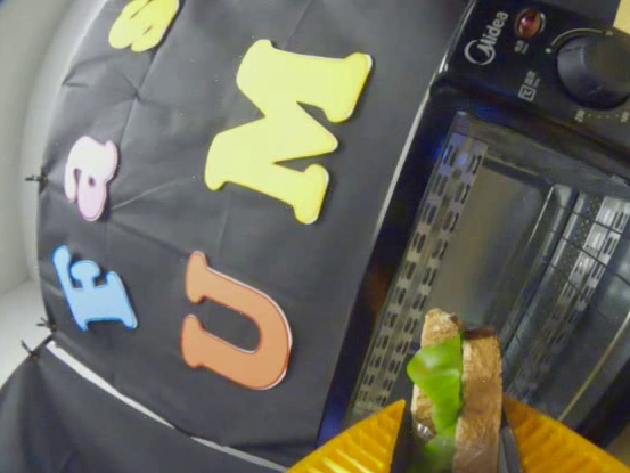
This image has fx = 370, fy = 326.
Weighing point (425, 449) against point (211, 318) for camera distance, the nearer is point (425, 449).
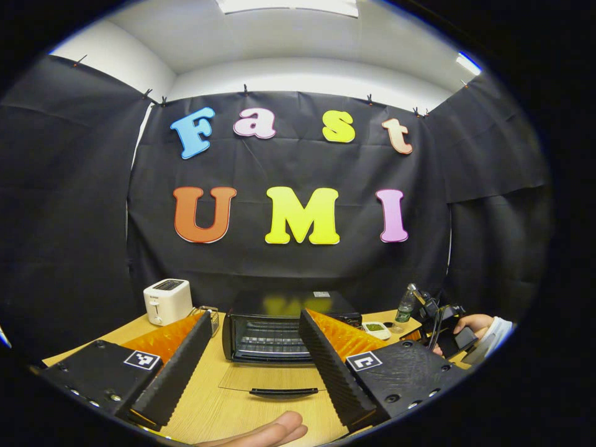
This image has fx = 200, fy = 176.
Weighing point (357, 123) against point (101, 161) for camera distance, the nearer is point (101, 161).
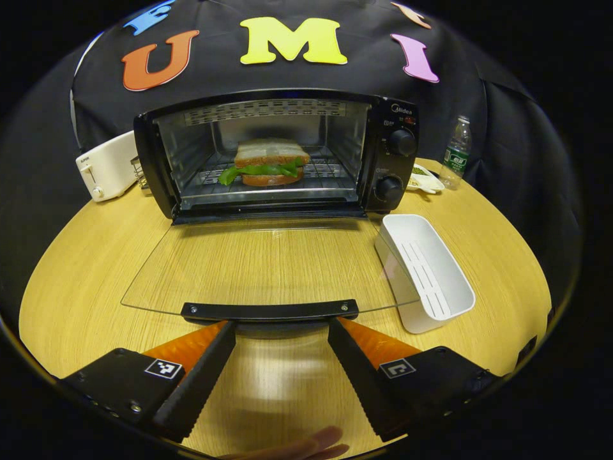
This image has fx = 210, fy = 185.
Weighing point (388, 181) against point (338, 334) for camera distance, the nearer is point (338, 334).
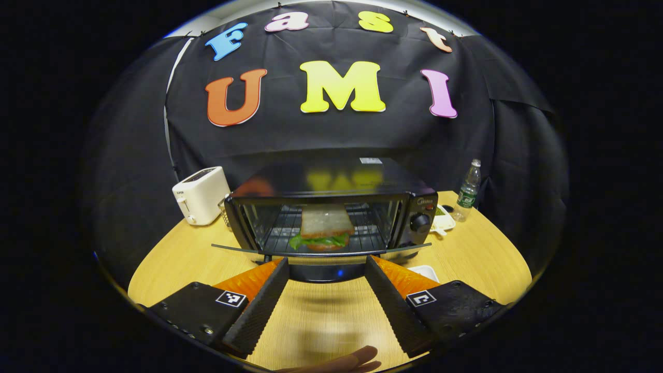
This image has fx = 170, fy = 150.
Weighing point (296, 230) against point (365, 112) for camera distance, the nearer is point (296, 230).
